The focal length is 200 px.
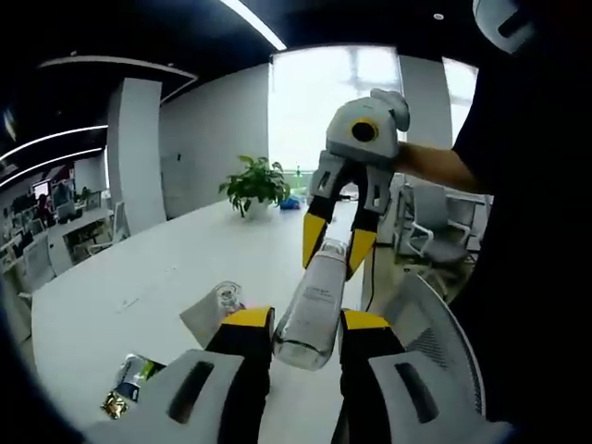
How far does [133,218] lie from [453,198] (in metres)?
4.018

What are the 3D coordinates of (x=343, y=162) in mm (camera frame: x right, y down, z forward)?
(48, -65, 203)

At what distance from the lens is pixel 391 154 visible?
17.5cm

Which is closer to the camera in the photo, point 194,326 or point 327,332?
point 327,332

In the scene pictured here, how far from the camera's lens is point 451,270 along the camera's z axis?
1.618 metres

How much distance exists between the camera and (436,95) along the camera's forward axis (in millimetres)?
1593

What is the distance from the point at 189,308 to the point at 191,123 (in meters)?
3.505

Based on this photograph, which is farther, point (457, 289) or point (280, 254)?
point (457, 289)

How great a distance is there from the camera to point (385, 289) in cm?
160.7

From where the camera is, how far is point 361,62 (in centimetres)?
177.2

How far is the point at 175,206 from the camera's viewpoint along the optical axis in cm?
324.8

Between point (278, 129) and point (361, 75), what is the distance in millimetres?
1328

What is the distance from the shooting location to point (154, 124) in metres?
2.039

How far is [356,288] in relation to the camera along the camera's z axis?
1.611 ft

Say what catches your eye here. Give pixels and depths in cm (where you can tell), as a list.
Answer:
- small clear jar [227, 295]
- potted plant [255, 185]: 98.5 cm
- grey mesh chair [435, 342]
- white skincare bottle [315, 294]: 10.6 cm
- white table [139, 278]: 47.5 cm

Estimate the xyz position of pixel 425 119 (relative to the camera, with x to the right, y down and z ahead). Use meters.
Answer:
(1.519, -1.226, 1.753)

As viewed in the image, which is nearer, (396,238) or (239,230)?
(239,230)

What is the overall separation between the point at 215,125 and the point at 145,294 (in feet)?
9.451
